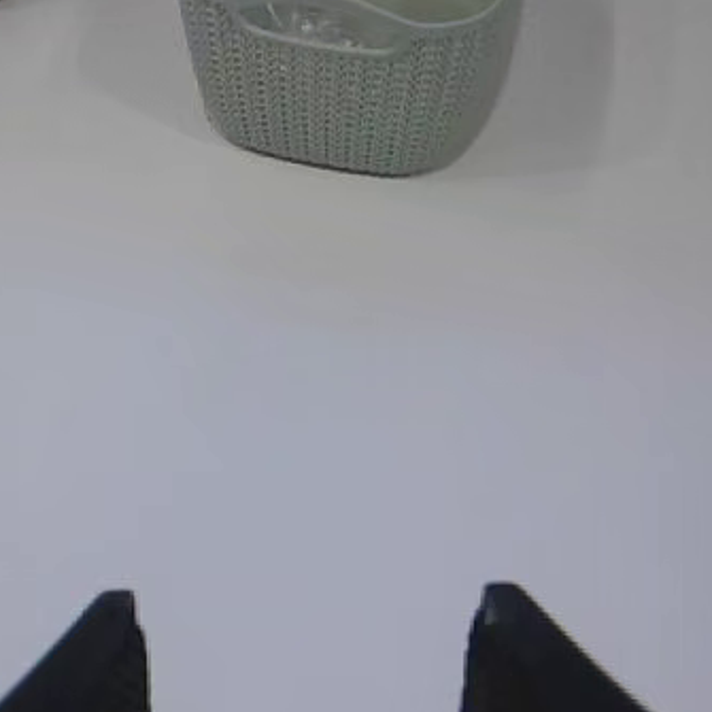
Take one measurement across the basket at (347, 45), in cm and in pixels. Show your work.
Physical size ≈ 14.5 cm
Opposite edges: (192, 52), (511, 52)
Size in pixels = 511 - 192 = 319 px
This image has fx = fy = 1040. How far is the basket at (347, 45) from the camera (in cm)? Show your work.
Depth = focal length · physical size / size in pixels = 1040 · 14.5 / 319 = 47.3 cm
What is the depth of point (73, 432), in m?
0.40
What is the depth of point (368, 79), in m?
0.45
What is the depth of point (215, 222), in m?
0.48
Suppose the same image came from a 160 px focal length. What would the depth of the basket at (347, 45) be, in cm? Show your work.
Depth = focal length · physical size / size in pixels = 160 · 14.5 / 319 = 7.3 cm
